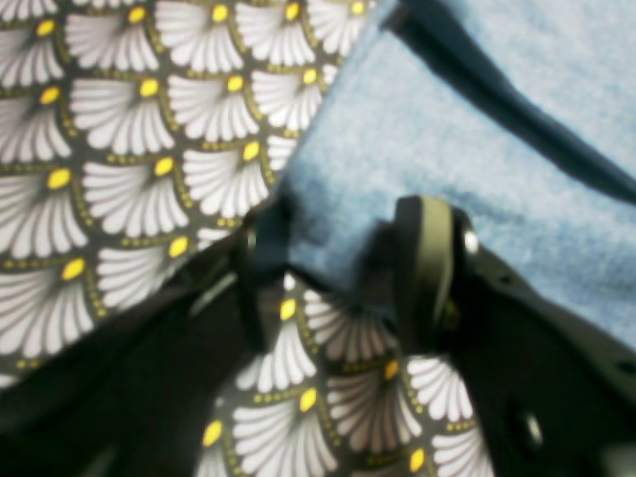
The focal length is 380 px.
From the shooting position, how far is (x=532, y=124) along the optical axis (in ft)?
0.482

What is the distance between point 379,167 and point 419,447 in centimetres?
9.2

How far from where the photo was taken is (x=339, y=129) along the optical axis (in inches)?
5.16

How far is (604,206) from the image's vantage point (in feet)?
0.467

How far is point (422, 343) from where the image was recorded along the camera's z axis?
0.091 meters

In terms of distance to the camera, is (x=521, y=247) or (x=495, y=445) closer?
(x=495, y=445)

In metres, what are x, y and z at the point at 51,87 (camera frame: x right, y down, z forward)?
(-0.082, -0.047, 0.122)

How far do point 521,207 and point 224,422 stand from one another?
0.123m

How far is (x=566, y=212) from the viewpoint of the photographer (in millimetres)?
136

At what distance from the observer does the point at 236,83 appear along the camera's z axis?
5.31 inches

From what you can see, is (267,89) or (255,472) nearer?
(255,472)

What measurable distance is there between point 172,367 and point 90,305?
5.3 centimetres

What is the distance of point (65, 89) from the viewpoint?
0.122 metres

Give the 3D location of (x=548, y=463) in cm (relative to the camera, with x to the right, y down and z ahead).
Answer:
(4.0, 3.9, 6.1)

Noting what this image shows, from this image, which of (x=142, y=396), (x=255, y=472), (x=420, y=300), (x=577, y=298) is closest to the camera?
(x=142, y=396)

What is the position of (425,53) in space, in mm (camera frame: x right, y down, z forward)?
(43, -73, 146)

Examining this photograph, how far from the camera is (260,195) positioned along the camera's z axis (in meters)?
0.125

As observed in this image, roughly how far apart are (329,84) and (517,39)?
0.093m

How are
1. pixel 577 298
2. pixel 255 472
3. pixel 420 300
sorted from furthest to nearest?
pixel 577 298, pixel 255 472, pixel 420 300

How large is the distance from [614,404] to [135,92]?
0.145 metres

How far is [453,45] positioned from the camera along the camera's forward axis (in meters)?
0.141

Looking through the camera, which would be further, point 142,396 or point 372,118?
point 372,118

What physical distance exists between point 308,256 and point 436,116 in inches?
2.99
